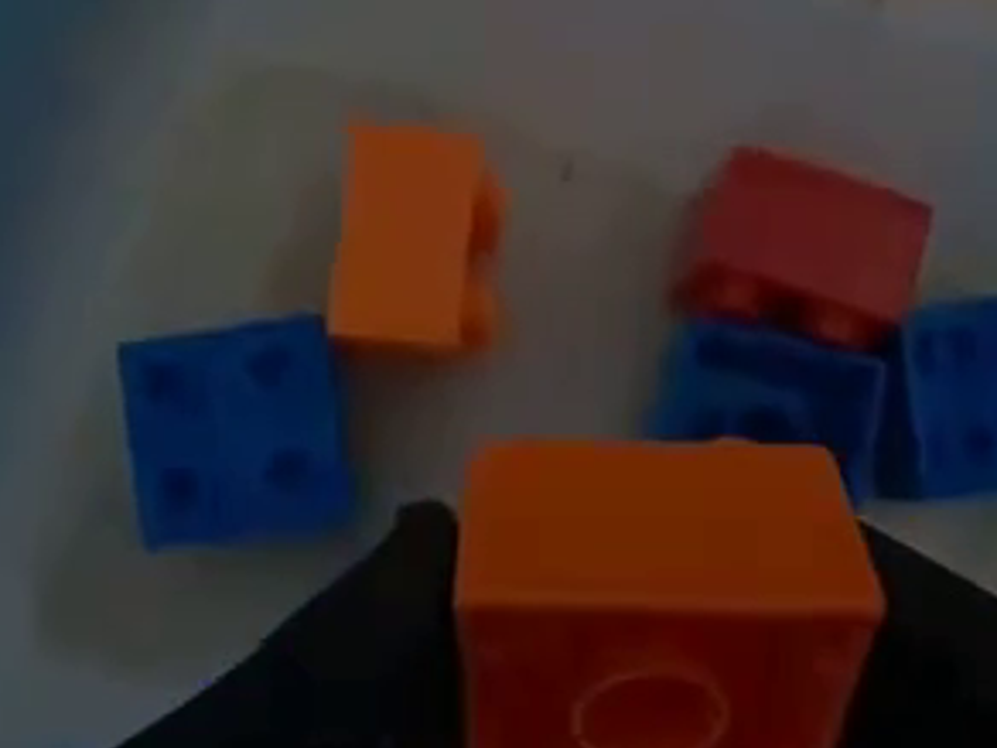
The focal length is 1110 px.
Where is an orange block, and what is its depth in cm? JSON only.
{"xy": [650, 647], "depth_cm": 8.0}
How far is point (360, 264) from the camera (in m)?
0.157
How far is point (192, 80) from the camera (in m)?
0.191
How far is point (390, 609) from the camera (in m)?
0.080
